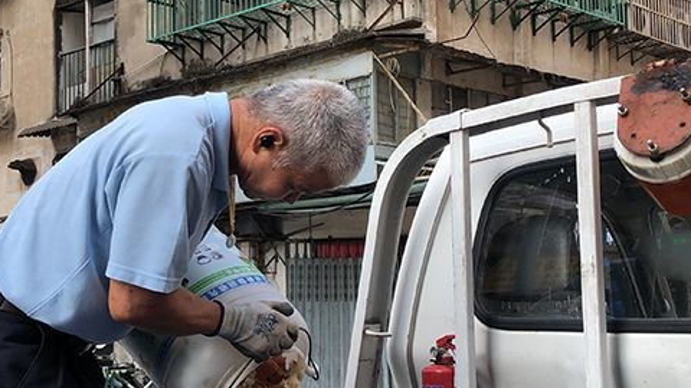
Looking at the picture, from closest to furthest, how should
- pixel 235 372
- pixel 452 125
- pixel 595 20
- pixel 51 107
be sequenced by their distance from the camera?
pixel 235 372 → pixel 452 125 → pixel 595 20 → pixel 51 107

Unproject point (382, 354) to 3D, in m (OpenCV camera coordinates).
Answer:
(0.11, 0.49, 3.08)

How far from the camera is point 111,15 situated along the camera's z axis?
1563 cm

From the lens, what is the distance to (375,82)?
1093 centimetres

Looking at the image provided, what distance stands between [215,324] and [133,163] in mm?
343

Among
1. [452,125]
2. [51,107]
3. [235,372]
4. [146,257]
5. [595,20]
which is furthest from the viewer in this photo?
[51,107]

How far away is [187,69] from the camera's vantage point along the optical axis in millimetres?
13543

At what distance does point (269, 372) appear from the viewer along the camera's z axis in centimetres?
214

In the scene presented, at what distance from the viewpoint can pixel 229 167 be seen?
6.46 ft

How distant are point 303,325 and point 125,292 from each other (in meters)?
0.53

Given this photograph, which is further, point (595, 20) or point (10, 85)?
point (10, 85)

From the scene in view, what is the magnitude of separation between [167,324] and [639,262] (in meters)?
1.17

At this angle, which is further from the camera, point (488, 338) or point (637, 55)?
point (637, 55)

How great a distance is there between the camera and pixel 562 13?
1228 centimetres

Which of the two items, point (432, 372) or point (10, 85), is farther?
point (10, 85)

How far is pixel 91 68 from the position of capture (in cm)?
1557

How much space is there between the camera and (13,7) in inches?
679

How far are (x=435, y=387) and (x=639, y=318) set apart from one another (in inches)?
25.6

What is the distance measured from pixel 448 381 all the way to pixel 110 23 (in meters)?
13.8

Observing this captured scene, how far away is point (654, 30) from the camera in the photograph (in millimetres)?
13549

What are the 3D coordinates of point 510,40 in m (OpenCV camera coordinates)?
(1.96, -1.82, 12.11)

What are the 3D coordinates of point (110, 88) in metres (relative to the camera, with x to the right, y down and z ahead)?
(-3.46, -1.56, 15.02)

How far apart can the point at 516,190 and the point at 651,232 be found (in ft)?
1.42
